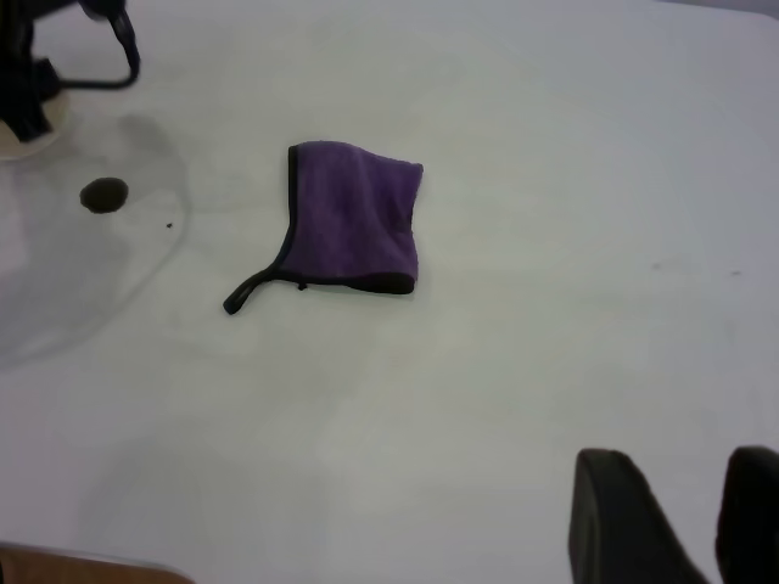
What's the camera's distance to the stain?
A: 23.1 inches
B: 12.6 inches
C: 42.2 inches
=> A
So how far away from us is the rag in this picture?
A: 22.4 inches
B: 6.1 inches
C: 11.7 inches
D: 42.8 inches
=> A
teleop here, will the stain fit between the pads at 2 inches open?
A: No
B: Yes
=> B
